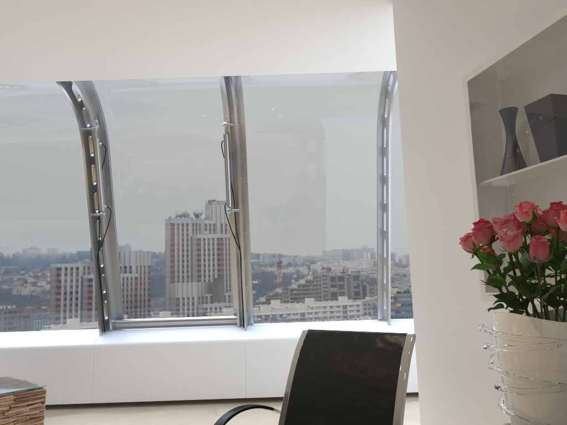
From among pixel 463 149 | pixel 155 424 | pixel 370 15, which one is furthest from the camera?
pixel 155 424

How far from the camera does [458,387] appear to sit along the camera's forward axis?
7.77ft

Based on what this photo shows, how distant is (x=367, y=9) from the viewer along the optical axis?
3.11 m

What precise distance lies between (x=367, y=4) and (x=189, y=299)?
12.1 feet

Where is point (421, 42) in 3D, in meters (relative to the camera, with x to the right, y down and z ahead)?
(0.76, -0.94, 2.72)

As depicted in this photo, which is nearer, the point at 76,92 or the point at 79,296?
the point at 76,92

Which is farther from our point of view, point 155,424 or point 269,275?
point 269,275

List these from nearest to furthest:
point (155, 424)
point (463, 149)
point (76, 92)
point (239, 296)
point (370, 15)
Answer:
point (463, 149)
point (370, 15)
point (155, 424)
point (76, 92)
point (239, 296)

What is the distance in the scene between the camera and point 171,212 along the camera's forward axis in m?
5.35

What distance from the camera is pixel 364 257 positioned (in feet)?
17.8

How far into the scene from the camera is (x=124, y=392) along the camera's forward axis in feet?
16.2

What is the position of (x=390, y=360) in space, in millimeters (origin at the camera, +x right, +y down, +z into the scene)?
(489, 676, 2241)

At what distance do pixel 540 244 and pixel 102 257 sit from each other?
493cm

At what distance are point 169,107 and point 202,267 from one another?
1.76 meters

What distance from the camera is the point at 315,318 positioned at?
5.54 metres

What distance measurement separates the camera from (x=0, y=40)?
11.0 ft

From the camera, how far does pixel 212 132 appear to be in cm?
521

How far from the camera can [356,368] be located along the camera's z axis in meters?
2.31

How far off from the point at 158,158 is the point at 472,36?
12.2 ft

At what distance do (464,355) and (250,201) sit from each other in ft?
11.0

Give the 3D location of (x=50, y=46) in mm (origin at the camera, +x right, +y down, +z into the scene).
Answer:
(-1635, -1169, 3449)

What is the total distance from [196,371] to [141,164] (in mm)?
2240
